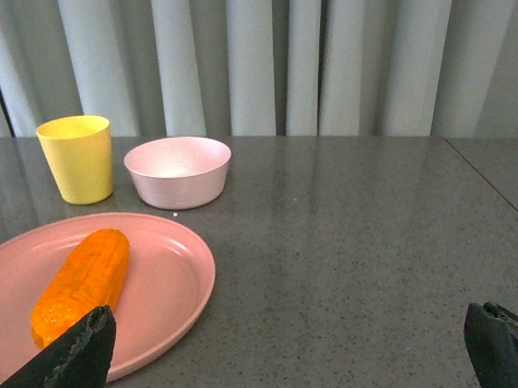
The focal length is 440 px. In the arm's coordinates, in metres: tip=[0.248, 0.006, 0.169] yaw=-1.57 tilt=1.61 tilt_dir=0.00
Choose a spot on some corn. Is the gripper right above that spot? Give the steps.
Corn: at (84, 283)
Where the gripper would land: below the image
Gap right in the image ≈ -0.119 m
Gap up in the image ≈ 0.162 m
Image right, in the arm's axes = (cos(yaw), sin(yaw)) = (cos(-1.57), sin(-1.57)) = (0.001, -1.000)
Image up, in the arm's axes = (-sin(yaw), cos(yaw)) = (1.000, 0.001)
Move = gap right * image right + gap up * image up = -0.119 * (0.001, -1.000) + 0.162 * (1.000, 0.001) = (0.162, 0.119) m
New position = tip + move = (0.248, 0.006) + (0.162, 0.119) = (0.410, 0.125) m
Distance to move = sqrt(0.162^2 + 0.119^2) = 0.201 m
Lined up (within 0.02 m)? 0.201 >= 0.02, so no
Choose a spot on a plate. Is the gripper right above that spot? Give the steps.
Plate: at (164, 268)
Where the gripper would land: below the image
Gap right in the image ≈ -0.080 m
Gap up in the image ≈ 0.236 m
Image right, in the arm's axes = (cos(yaw), sin(yaw)) = (cos(-1.57), sin(-1.57)) = (0.001, -1.000)
Image up, in the arm's axes = (-sin(yaw), cos(yaw)) = (1.000, 0.001)
Move = gap right * image right + gap up * image up = -0.080 * (0.001, -1.000) + 0.236 * (1.000, 0.001) = (0.236, 0.080) m
New position = tip + move = (0.248, 0.006) + (0.236, 0.080) = (0.484, 0.086) m
Distance to move = sqrt(0.236^2 + 0.080^2) = 0.249 m
Lined up (within 0.02 m)? 0.249 >= 0.02, so no
